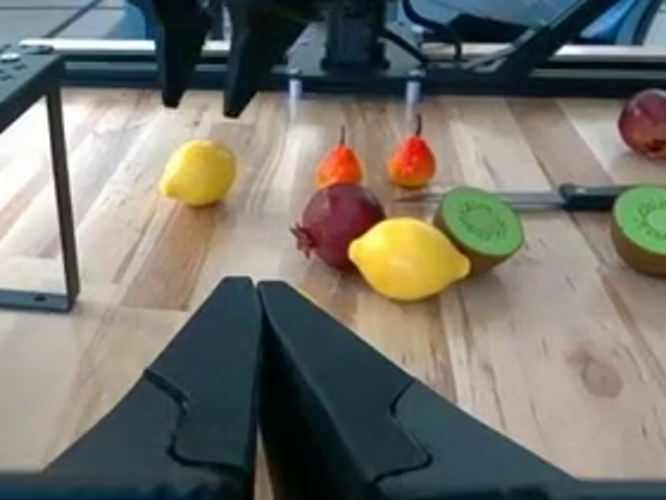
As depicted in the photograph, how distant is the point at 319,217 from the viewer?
450 mm

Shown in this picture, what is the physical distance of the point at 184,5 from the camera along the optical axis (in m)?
0.481

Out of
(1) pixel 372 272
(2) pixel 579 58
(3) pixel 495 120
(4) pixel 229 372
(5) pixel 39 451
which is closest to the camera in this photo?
(4) pixel 229 372

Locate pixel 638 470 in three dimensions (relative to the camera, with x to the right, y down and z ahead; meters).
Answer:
(0.117, 0.086, 0.336)

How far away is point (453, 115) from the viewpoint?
69.3 cm

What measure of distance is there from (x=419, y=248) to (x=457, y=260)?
0.023 meters

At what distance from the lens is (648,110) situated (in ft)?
2.022

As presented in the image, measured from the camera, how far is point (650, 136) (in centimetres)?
61.4

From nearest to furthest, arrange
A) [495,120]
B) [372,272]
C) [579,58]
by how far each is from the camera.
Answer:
[372,272] → [495,120] → [579,58]

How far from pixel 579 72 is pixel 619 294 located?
1.168ft

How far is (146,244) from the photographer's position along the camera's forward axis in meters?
0.470

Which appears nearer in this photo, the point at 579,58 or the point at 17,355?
the point at 17,355

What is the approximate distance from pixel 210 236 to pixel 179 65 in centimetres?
11.7

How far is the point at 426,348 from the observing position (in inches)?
15.56

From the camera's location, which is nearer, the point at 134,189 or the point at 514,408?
the point at 514,408

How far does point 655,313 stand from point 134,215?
30.8 cm

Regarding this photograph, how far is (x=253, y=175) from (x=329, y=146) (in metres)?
0.079

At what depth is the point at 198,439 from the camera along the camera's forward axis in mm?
63

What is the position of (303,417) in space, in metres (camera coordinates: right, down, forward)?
(-0.003, 0.017, 0.081)

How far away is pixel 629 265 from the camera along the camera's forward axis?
478 millimetres

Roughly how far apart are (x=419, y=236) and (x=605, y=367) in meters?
0.105

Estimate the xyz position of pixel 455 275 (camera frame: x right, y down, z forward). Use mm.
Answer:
(61, 12, 427)

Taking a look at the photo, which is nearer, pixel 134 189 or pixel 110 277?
pixel 110 277
